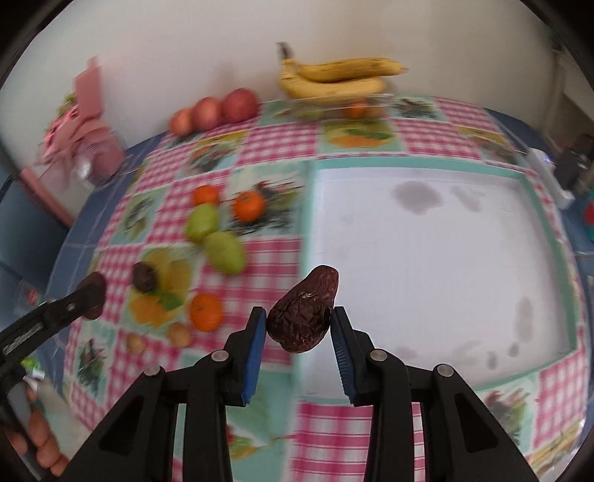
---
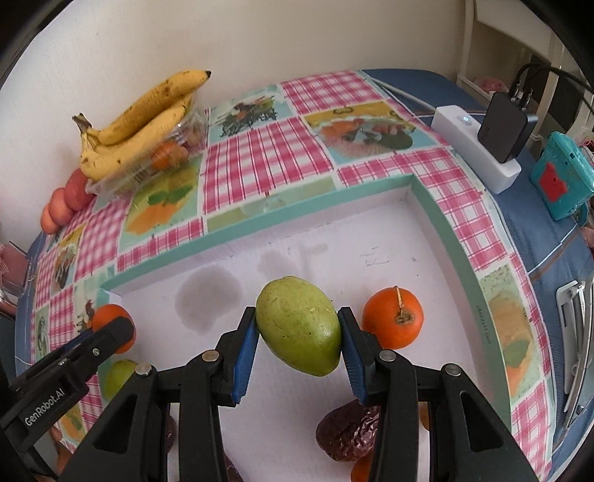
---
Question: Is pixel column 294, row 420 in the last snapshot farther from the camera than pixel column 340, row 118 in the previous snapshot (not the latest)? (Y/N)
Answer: N

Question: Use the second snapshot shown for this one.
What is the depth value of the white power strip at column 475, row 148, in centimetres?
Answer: roughly 15.8 centimetres

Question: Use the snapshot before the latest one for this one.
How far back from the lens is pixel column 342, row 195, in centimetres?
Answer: roughly 24.2 centimetres

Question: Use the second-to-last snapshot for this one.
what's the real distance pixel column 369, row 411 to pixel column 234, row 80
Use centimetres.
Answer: roughly 60.5 centimetres

